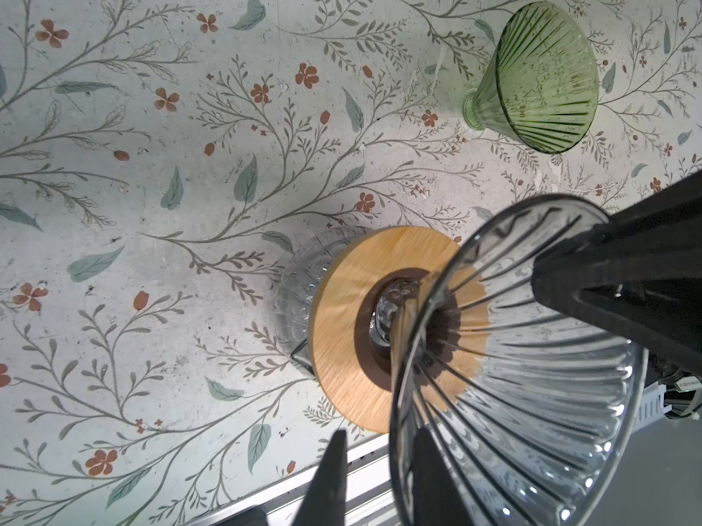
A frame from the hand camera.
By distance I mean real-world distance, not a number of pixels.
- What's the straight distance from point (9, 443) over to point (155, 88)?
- 212 mm
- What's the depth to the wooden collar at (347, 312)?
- 174 mm
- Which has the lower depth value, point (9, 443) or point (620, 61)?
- Point (9, 443)
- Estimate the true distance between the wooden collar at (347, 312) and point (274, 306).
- 110 mm
